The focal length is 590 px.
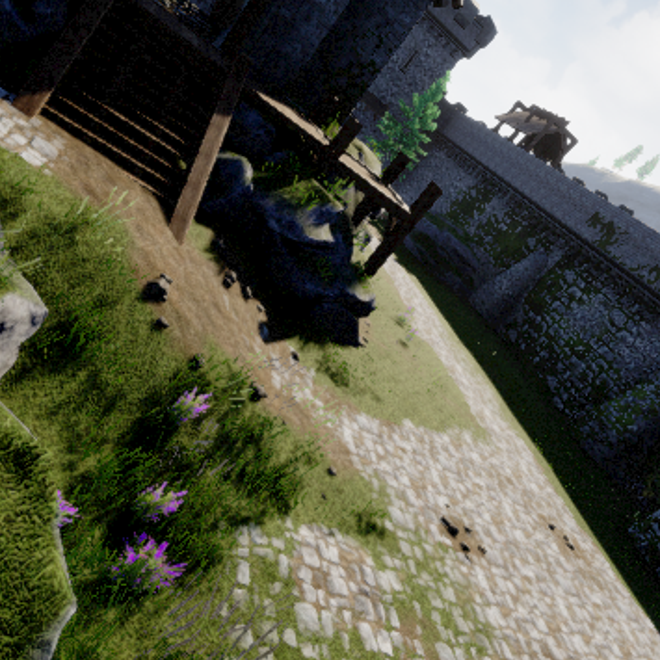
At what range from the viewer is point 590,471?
25158 millimetres

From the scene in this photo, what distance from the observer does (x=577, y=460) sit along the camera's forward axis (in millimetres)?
25093

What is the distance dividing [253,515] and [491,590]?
5.76 m

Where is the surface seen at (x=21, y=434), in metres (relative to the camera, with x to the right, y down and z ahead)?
(-2.47, 0.83, 4.87)

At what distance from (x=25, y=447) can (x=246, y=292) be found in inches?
309

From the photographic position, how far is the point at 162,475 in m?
8.40

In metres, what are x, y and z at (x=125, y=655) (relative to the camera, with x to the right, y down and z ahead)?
(-2.06, 3.30, 6.17)

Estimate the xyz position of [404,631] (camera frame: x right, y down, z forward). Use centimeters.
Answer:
(116, 462, 918)

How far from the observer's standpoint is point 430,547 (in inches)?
455

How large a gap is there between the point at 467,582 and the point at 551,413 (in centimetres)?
1931

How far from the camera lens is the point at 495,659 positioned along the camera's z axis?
10132 millimetres

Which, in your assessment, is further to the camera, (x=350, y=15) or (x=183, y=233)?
(x=350, y=15)

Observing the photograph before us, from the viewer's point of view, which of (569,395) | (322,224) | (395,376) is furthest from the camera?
(569,395)

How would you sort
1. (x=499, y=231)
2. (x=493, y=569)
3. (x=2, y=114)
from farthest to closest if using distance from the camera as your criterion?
(x=499, y=231) > (x=493, y=569) > (x=2, y=114)

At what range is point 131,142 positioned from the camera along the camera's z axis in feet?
36.7

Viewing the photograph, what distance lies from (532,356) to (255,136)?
25.9 m

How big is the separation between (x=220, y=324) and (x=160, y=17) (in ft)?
25.4

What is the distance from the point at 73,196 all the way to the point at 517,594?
37.2 ft

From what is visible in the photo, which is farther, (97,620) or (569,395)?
(569,395)

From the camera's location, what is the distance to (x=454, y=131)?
5440 cm

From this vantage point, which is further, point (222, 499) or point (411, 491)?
point (411, 491)

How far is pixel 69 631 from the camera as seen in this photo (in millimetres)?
5812

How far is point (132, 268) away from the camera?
369 inches
